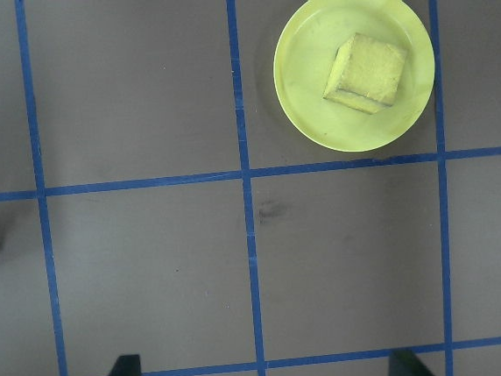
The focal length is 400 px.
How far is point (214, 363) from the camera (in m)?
0.507
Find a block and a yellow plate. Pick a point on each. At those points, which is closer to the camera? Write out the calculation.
Block: pixel (368, 65), depth ≈ 41.4 cm
Yellow plate: pixel (312, 37), depth ≈ 46.8 cm
Depths: 41.4 < 46.8
Closer to the camera: block
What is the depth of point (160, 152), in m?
0.480
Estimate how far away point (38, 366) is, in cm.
50.2
